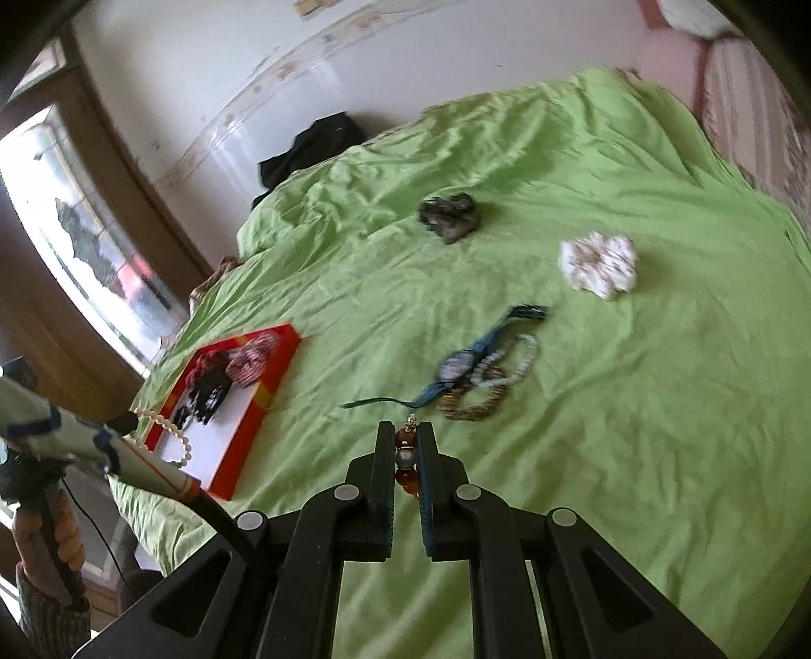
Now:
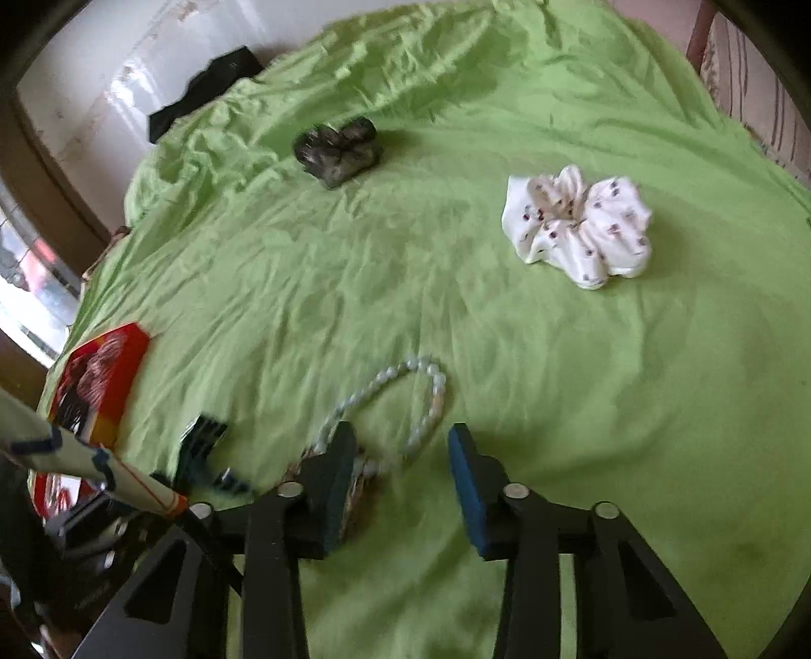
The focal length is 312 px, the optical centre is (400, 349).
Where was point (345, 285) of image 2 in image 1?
[473, 303]
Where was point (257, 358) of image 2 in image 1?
[419, 342]
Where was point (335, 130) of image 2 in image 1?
[447, 202]
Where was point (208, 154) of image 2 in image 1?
[332, 205]
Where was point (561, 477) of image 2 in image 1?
[594, 380]
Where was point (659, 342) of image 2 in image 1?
[643, 321]
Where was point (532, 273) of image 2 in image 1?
[578, 295]
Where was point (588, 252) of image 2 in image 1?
[603, 279]
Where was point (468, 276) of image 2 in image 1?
[543, 297]
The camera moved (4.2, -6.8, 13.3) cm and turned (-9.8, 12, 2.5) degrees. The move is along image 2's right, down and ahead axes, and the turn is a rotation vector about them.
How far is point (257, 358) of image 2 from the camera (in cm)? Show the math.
Same point in image 1: (419, 342)
Lens distortion: too large to triangulate
Depth ≈ 18.3 cm
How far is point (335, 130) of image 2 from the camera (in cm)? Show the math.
Same point in image 1: (447, 202)
Lens distortion: too large to triangulate
Depth ≈ 26.1 cm
